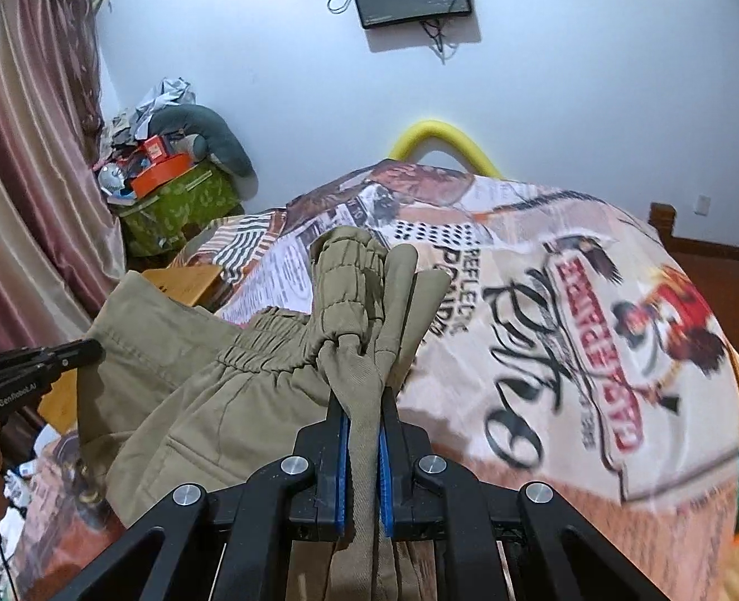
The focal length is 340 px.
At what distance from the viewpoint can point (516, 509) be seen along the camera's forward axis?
6.2cm

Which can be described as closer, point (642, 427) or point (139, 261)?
point (642, 427)

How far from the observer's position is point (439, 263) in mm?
478

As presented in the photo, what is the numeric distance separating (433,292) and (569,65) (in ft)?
4.29

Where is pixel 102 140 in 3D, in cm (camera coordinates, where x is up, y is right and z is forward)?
(89.1, -142.6, 129.2)

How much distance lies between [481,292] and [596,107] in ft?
3.68

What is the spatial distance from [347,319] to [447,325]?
1.011 feet

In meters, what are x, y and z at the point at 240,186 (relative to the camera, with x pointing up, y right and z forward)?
(0.592, -0.660, 1.622)

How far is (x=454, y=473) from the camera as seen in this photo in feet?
0.24

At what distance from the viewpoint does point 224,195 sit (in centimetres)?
152.8

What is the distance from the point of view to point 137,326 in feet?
0.79

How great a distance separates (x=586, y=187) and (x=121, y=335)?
1510mm

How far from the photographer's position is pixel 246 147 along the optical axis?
4.801ft

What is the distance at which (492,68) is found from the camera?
98.3 cm

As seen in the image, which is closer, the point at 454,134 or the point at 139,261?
the point at 454,134

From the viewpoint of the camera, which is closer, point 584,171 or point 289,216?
point 289,216

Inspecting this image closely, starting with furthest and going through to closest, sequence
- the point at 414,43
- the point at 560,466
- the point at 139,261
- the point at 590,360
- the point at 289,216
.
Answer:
the point at 139,261 > the point at 414,43 > the point at 289,216 > the point at 590,360 > the point at 560,466

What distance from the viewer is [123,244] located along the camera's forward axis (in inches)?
53.84

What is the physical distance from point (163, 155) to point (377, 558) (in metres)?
1.58

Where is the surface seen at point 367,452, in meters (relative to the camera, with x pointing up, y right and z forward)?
(-0.045, 0.000, 0.095)

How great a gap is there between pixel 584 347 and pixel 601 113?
1162 millimetres

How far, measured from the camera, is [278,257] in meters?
0.60

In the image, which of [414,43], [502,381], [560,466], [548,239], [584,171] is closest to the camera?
[560,466]
